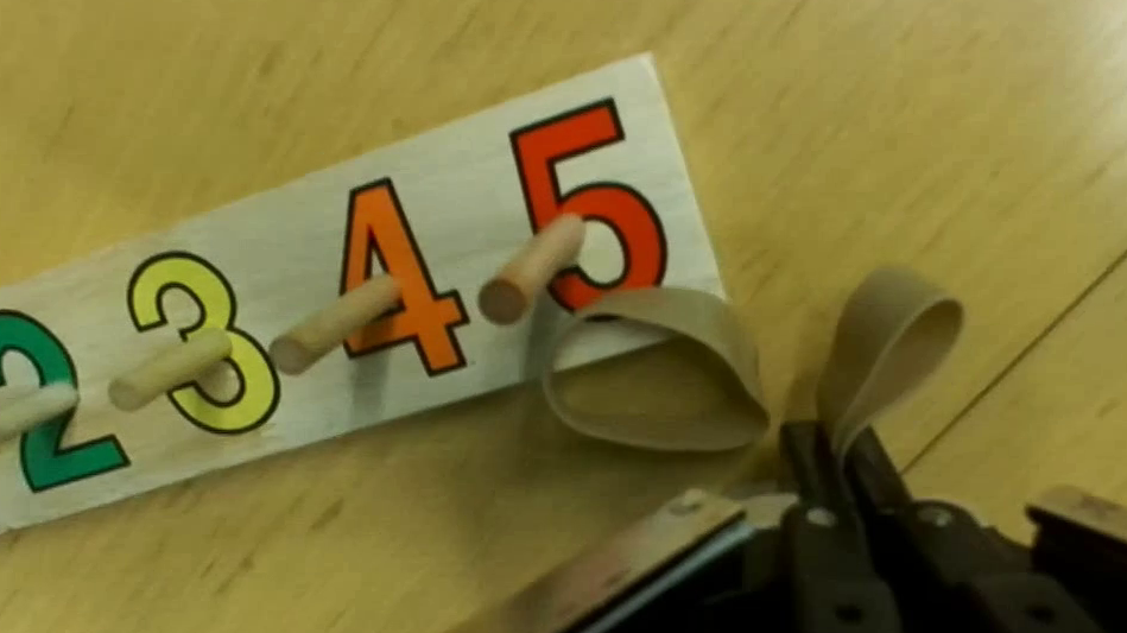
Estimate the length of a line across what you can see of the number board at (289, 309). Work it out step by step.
True span ≈ 5.3 cm
Edges: (251, 197), (333, 437)
Span in pixels = √((333 − 251)² + (437 − 197)²) = 254 px
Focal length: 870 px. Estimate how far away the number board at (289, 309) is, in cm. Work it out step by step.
Distance from the camera = focal length × true span ÷ span in pixels = 870 × 5.3 ÷ 254 = 18.2 cm
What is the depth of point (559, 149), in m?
0.168
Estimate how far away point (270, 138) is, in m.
0.183
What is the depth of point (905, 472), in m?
0.195
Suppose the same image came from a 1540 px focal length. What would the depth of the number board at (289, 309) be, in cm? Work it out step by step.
Distance from the camera = focal length × true span ÷ span in pixels = 1540 × 5.3 ÷ 254 = 32.1 cm
